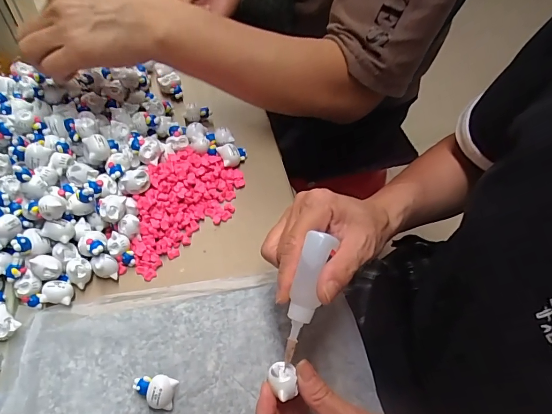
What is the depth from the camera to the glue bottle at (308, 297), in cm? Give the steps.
Edge pixels: (324, 232), (284, 362)
True size parallel to the image plane ≈ 9.3 cm
Apparent size = √((324 − 284)² + (362 − 232)²) = 136 px
Focal length ≈ 360 px
Depth = focal length × true size / apparent size = 360 × 9.3 / 136 = 24.6 cm
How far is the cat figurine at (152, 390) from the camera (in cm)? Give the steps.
Edge pixels: (132, 386), (178, 386)
True size parallel to the image plane ≈ 3.7 cm
Apparent size = 178 − 132 = 46 px
Depth = focal length × true size / apparent size = 360 × 3.7 / 46 = 29.0 cm
